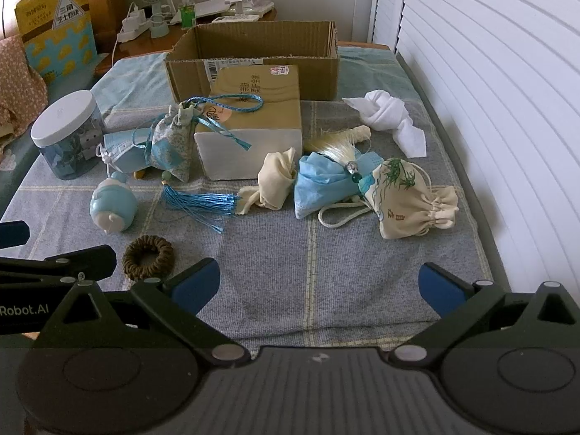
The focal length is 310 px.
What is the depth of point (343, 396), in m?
0.045
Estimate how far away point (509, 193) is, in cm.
24.6
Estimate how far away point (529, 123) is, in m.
0.213
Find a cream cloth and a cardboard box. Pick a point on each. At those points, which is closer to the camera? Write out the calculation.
Cream cloth: pixel (276, 175), depth ≈ 24.5 cm
Cardboard box: pixel (306, 46), depth ≈ 45.1 cm
Comparison: 24.5 < 45.1
Closer: cream cloth
